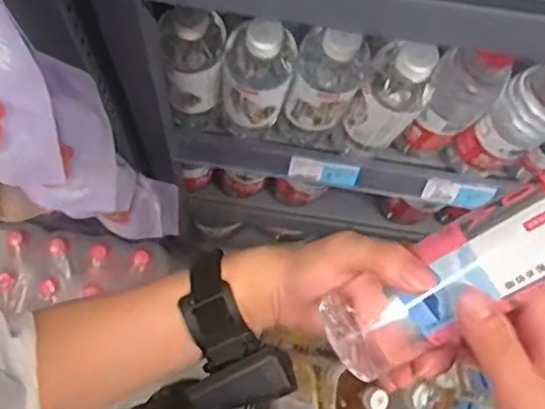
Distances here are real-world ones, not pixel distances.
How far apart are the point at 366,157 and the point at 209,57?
25.0cm

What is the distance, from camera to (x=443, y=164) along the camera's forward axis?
2.437 ft

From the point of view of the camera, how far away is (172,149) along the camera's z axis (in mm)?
737

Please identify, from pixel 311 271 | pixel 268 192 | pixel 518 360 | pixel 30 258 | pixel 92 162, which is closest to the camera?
pixel 518 360

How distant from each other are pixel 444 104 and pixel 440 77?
0.152 feet

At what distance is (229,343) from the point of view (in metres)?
0.435

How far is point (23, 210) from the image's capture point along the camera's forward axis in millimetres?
920

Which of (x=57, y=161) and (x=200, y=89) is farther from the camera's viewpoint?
(x=200, y=89)

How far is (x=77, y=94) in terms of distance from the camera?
432 millimetres

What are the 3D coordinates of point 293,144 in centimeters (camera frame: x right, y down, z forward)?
(2.2, -6.7, 73.7)

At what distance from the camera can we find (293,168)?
754 millimetres

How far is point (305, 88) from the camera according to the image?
0.593 metres

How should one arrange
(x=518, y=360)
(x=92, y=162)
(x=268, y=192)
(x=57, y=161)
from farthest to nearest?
(x=268, y=192) → (x=92, y=162) → (x=57, y=161) → (x=518, y=360)

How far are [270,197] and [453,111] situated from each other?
0.486 metres

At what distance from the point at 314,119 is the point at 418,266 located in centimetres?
31.6

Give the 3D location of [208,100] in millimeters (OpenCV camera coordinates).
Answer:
(-62, -101, 636)

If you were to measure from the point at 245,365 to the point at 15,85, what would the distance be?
22.9cm

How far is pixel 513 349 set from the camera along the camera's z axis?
0.348 m

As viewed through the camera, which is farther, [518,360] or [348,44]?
[348,44]

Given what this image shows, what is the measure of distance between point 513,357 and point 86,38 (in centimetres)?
35.7

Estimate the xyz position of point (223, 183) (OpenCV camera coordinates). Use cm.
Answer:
(-7.9, -3.4, 105.4)

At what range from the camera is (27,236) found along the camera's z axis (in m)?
1.275

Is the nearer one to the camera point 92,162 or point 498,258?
point 498,258
